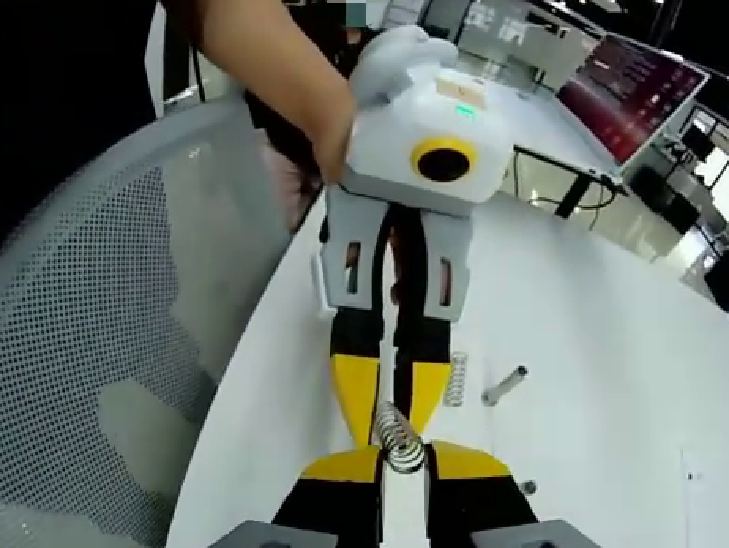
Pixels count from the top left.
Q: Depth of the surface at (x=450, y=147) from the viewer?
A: 11.7 cm
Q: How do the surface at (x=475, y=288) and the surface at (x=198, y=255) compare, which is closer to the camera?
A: The surface at (x=198, y=255)
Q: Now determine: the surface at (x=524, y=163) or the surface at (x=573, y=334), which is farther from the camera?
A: The surface at (x=524, y=163)
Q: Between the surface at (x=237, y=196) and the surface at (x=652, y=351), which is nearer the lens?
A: The surface at (x=237, y=196)
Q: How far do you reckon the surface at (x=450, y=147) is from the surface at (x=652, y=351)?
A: 51.3 cm
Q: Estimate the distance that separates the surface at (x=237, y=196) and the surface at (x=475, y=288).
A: 27.6 cm
